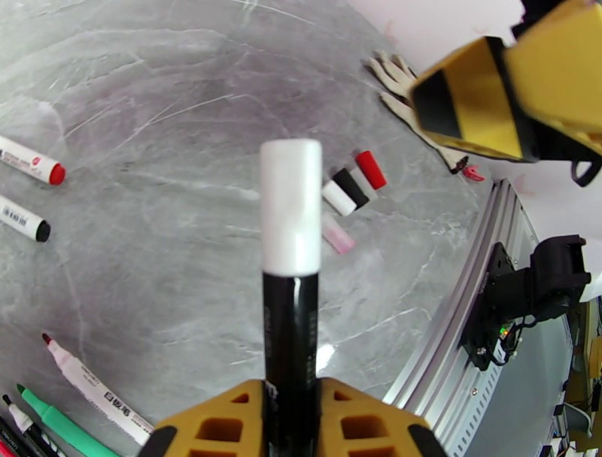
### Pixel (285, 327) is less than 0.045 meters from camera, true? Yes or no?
no

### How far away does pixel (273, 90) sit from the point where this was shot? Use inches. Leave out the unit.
11.3

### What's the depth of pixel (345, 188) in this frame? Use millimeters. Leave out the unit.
278

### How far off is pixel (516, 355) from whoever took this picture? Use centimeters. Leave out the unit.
36.4

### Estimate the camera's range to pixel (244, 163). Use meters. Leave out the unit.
0.246

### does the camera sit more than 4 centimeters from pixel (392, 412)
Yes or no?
yes

